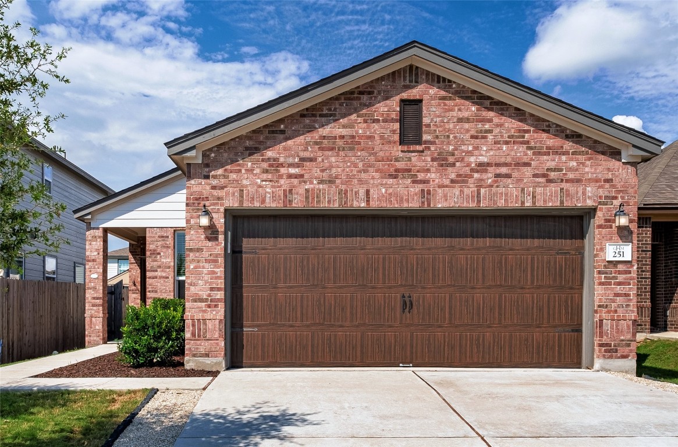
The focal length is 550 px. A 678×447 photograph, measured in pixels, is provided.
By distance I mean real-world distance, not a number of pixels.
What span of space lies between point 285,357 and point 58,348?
852 centimetres

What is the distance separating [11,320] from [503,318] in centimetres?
1022

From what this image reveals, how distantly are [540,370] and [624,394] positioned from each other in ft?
6.23

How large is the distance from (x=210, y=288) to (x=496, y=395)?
4.62 m

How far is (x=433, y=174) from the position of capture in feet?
29.9

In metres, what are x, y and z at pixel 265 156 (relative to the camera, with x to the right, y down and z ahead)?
(-1.22, -1.10, 9.10)

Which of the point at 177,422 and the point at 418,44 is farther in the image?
the point at 418,44

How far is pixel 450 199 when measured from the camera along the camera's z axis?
909 centimetres

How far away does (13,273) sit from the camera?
1667 centimetres

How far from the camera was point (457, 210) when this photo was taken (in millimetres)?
9227

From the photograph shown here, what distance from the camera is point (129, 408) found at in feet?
21.6

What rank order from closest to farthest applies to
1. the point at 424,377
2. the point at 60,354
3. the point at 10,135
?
the point at 10,135
the point at 424,377
the point at 60,354

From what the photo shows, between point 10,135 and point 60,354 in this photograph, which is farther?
point 60,354

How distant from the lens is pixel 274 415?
623 cm

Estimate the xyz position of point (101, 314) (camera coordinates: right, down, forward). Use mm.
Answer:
(-5968, 2289, 13891)

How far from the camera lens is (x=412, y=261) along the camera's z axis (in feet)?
30.6

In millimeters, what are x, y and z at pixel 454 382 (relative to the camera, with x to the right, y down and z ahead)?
(1680, 2309, 8016)

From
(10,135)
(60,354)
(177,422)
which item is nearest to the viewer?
(10,135)

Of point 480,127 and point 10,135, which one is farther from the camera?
point 480,127

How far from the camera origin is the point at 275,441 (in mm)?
5371

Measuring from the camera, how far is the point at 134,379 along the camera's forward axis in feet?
27.1

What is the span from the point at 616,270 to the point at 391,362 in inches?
157

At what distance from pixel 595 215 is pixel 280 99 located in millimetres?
5525
